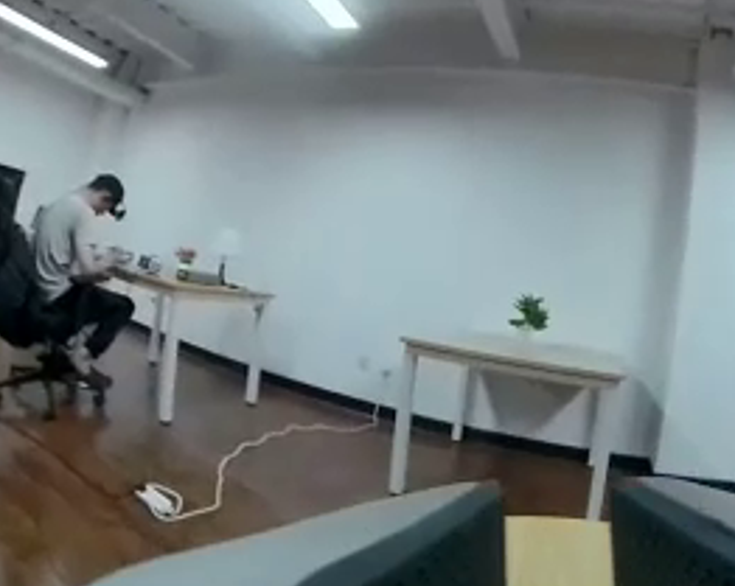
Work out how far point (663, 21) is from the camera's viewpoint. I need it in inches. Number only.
69.7
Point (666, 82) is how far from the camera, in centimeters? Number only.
188.2
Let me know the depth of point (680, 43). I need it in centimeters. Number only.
182.6
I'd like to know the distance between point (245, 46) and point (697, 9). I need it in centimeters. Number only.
355.6
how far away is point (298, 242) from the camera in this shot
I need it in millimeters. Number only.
3202
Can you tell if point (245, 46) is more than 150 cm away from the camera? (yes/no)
Yes.
